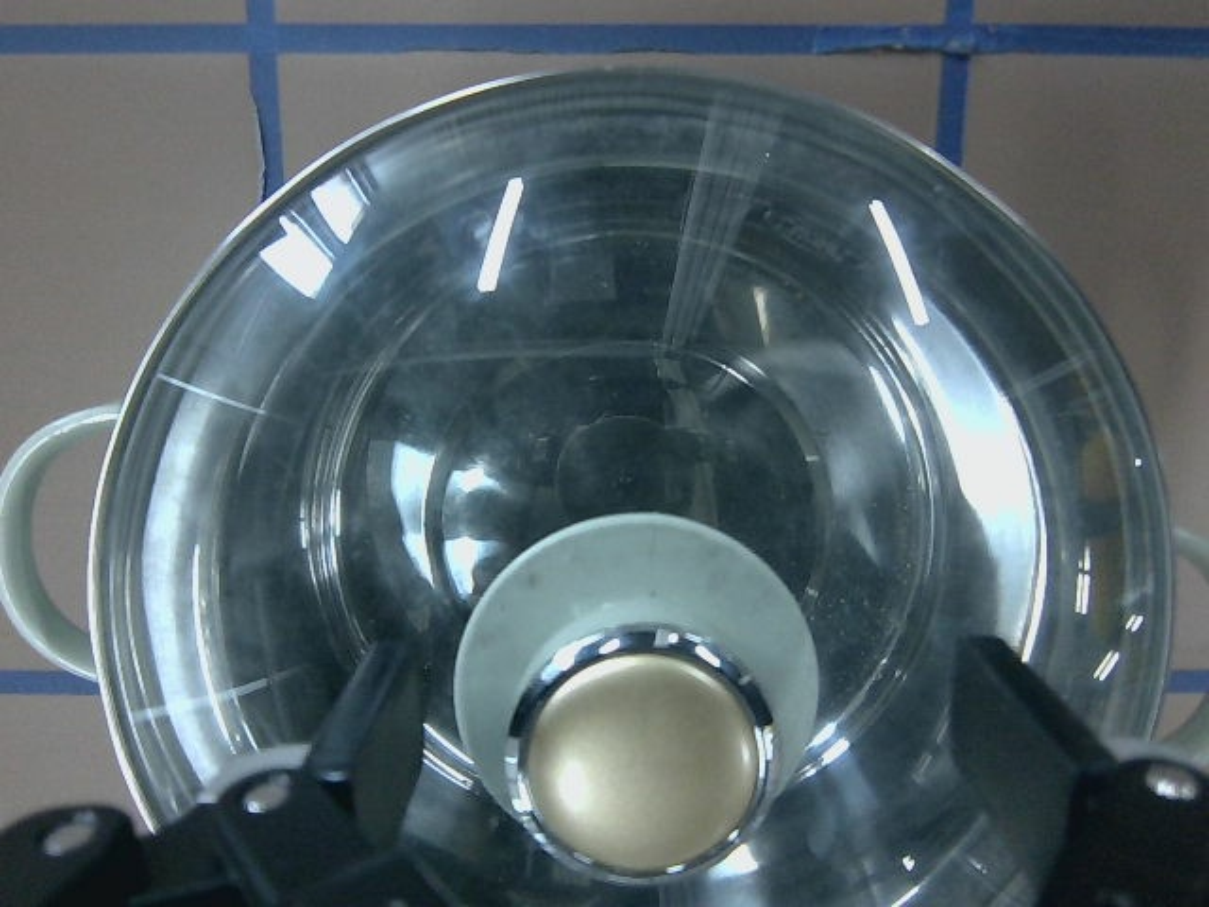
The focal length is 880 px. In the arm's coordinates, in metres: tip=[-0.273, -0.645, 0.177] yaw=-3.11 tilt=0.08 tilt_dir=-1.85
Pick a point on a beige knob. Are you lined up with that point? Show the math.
Beige knob: pixel (645, 754)
Going straight down, the gripper lands at: (683, 664)
Gap right in the image ~ -0.007 m
Gap up in the image ~ -0.007 m
Image right, in the arm's axes = (cos(yaw), sin(yaw)) = (cos(-3.11), sin(-3.11)) = (-1.000, -0.032)
Image up, in the arm's axes = (-sin(yaw), cos(yaw)) = (0.032, -1.000)
Move = gap right * image right + gap up * image up = -0.007 * (-1.000, -0.032) + (-0.007) * (0.032, -1.000) = (0.007, 0.007) m
New position = tip + move = (-0.273, -0.645) + (0.007, 0.007) = (-0.266, -0.638) m
Length of the move = sqrt(0.007**2 + 0.007**2) = 0.010 m
Lined up (within 0.02 m)? 0.010 < 0.02, so yes
